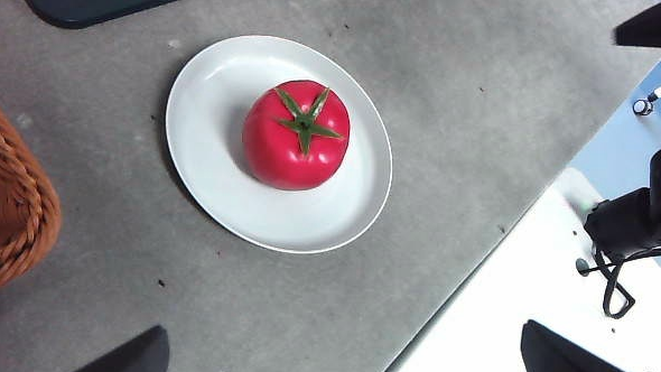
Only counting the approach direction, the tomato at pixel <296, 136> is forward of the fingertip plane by 24.7 cm.
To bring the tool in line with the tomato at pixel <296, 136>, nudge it left.
